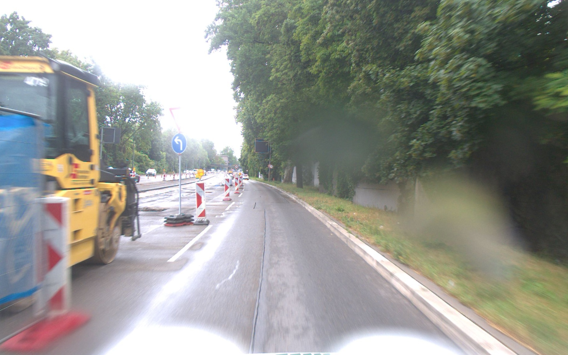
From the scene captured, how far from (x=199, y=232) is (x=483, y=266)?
7.83 m

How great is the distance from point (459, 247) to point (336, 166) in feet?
81.7

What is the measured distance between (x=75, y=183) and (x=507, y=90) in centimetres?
800

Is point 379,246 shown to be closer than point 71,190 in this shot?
No

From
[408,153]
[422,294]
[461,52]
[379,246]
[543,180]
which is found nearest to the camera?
[422,294]

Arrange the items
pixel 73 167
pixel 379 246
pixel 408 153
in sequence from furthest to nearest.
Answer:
pixel 408 153 > pixel 379 246 > pixel 73 167

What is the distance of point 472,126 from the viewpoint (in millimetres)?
10343

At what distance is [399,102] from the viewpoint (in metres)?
13.3

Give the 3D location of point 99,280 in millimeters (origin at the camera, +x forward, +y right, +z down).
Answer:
(4739, -1809, 963)

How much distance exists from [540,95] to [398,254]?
347 centimetres

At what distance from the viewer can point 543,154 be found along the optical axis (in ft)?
46.9

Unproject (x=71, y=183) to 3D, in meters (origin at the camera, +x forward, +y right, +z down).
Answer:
(6.46, -2.84, 0.08)

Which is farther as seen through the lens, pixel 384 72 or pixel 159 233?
pixel 384 72

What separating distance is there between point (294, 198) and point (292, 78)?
1102 cm

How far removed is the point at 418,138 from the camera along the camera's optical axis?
1260cm

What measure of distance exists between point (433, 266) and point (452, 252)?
197 cm

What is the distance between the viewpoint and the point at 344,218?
14.7 m

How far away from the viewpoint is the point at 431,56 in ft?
32.8

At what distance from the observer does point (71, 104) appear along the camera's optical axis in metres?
6.44

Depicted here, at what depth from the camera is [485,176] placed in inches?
591

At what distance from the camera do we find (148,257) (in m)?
8.97

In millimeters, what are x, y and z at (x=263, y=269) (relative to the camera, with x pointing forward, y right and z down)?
(7868, -332, 1431)

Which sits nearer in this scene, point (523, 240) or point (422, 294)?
point (422, 294)
